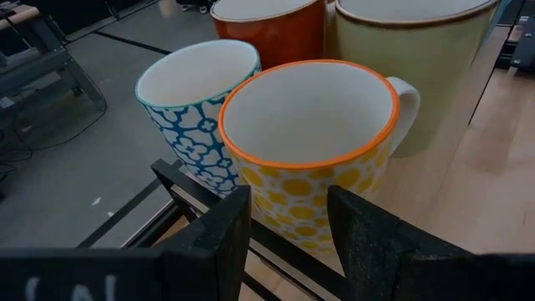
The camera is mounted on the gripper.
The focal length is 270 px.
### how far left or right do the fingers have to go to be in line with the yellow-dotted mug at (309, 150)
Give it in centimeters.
right by 1.4

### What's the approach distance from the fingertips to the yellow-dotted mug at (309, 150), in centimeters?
6.1

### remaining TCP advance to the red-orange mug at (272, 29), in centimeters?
10.8

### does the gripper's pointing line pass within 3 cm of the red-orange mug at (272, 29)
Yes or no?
no

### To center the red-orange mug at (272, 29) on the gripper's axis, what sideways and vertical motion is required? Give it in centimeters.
left by 0.9 / up by 7.2

